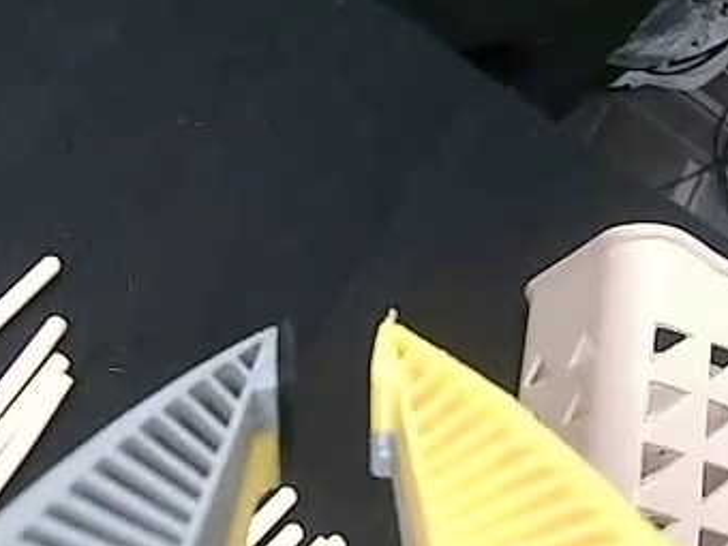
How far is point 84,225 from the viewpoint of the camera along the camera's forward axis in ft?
0.925

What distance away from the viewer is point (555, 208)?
343 millimetres

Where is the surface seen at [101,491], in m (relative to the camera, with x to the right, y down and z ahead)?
(-0.026, 0.021, 0.098)

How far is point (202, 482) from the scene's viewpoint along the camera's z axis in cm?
10.1

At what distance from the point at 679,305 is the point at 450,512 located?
165 millimetres

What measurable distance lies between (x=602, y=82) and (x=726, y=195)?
651 millimetres

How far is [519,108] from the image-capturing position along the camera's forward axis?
354 millimetres

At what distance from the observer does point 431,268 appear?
31.8 cm

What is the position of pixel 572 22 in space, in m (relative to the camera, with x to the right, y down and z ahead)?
(0.143, -0.171, 0.656)

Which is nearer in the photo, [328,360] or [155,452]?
[155,452]

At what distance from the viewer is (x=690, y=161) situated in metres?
1.415

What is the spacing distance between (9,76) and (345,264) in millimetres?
118

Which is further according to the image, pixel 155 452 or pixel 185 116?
pixel 185 116

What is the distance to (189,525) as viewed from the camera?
0.095 m

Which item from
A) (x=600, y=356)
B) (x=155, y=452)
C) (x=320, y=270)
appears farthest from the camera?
(x=320, y=270)

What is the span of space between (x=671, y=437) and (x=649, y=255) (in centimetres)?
4.5

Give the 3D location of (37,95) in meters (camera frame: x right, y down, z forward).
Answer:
(-0.099, -0.054, 0.291)

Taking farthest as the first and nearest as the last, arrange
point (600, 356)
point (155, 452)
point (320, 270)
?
point (320, 270) > point (600, 356) > point (155, 452)

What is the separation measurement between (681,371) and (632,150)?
1.198m

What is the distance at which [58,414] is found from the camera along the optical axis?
0.263 m

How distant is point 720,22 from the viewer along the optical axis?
1431 millimetres

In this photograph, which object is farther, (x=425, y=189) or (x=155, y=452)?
(x=425, y=189)

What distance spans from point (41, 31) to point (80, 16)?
1.4cm
